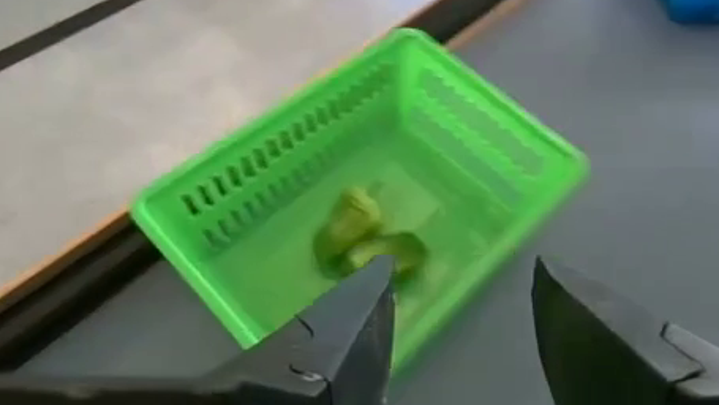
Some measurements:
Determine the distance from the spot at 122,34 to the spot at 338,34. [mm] About 622 millimeters
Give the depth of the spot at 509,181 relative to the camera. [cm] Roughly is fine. About 24 centimeters
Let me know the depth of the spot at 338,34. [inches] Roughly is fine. About 61 inches
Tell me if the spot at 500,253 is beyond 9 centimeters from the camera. Yes
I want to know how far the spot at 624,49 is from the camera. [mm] About 328 millimeters
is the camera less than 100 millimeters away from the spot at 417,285 No
